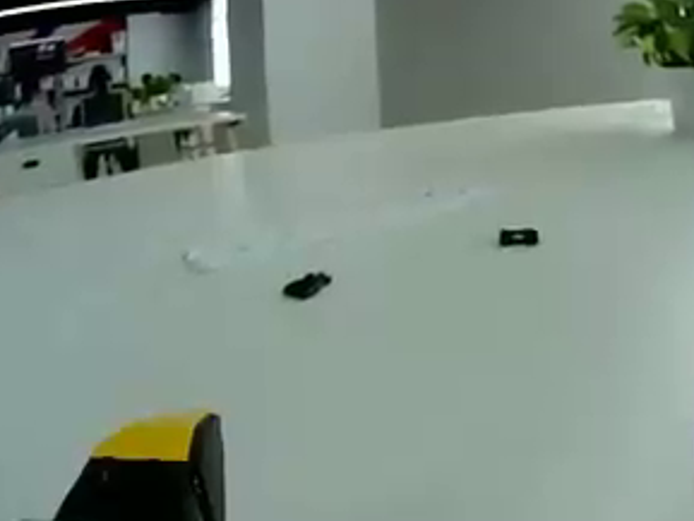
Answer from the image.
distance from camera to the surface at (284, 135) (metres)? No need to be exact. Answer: 2.6
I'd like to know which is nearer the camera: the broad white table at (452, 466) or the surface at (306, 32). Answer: broad white table at (452, 466)
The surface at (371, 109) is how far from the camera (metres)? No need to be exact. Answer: 2.9
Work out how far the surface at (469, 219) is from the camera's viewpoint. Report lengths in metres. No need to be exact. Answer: 0.4
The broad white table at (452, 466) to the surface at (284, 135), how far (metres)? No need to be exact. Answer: 2.6
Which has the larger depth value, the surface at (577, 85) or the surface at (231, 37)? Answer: surface at (231, 37)
